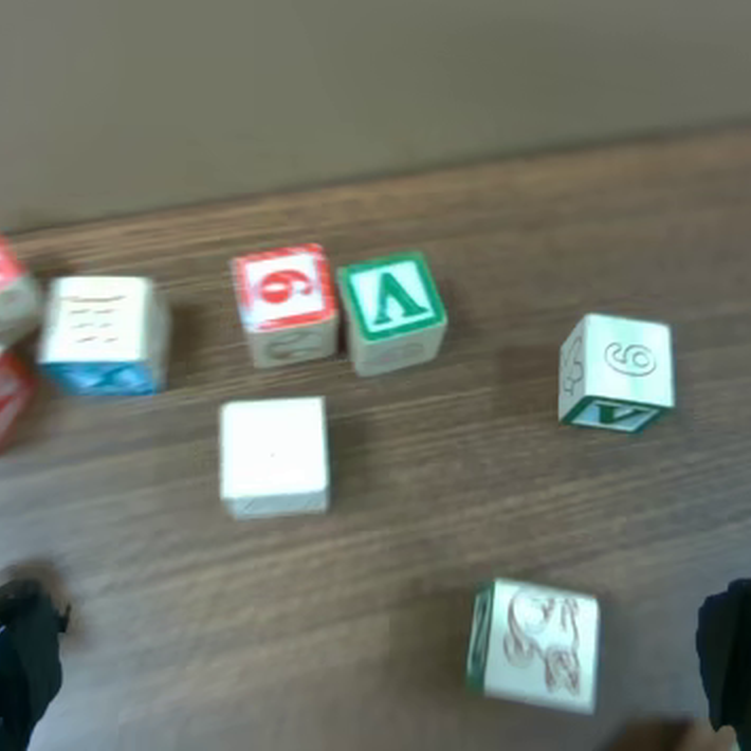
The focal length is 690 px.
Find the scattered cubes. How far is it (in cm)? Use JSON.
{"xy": [280, 453], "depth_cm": 21.2}
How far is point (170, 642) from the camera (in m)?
0.216
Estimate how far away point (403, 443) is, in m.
0.248
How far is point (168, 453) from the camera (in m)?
0.240
